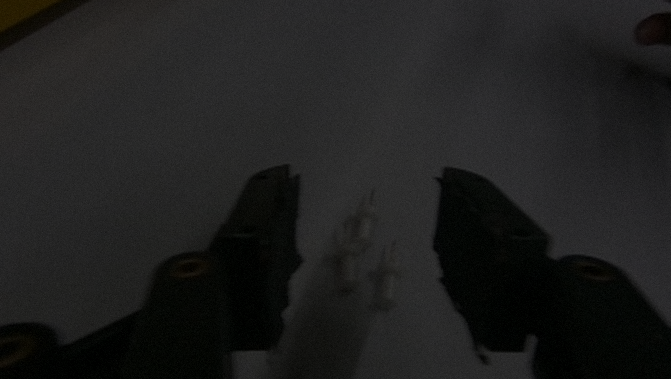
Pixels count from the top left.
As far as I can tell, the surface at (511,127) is 20.1 cm from the camera.
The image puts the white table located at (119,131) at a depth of 14.3 cm.
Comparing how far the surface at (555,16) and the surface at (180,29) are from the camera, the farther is the surface at (555,16).
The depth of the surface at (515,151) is 19.1 cm.
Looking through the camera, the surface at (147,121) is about 14.8 cm away.
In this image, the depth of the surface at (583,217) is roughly 17.7 cm.
